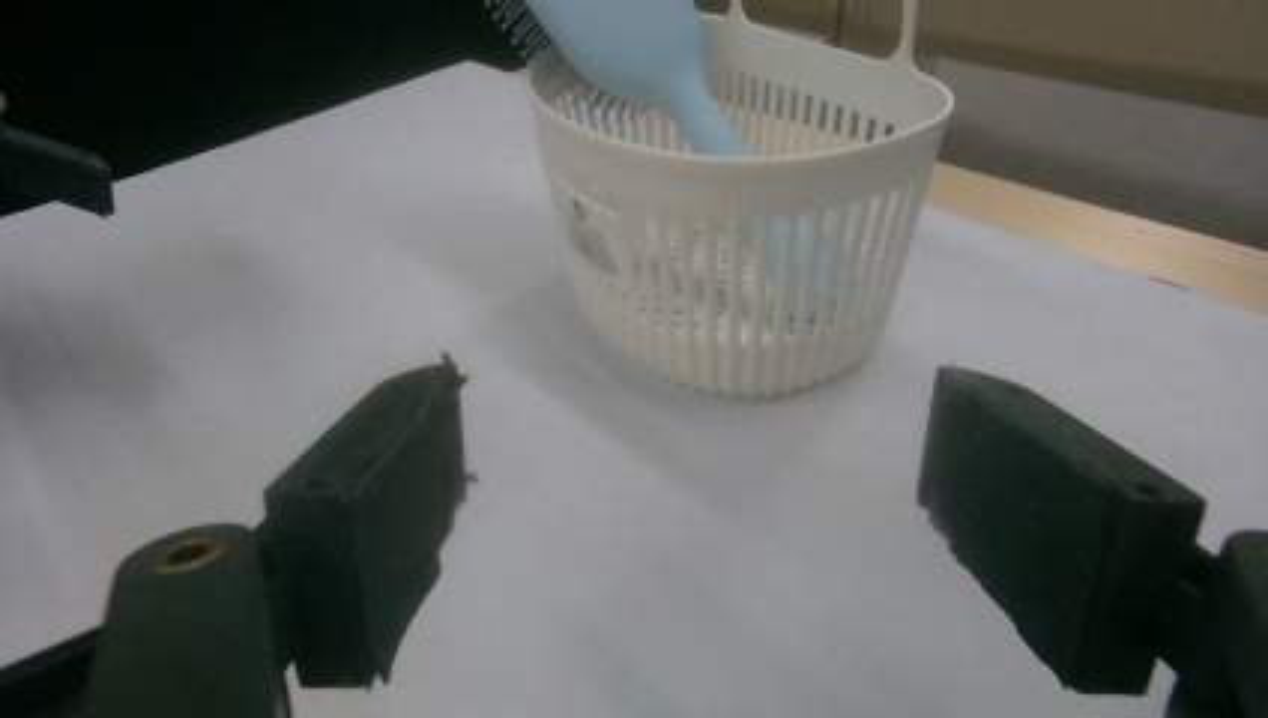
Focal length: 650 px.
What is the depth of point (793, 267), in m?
0.22
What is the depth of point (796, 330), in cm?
23.8
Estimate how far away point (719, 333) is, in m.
0.25
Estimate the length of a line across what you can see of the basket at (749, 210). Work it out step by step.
True span ≈ 13.4 cm
Opposite edges: (565, 244), (937, 154)
Span in pixels = sqrt((937 - 565)^2 + (244 - 154)^2) = 383 px
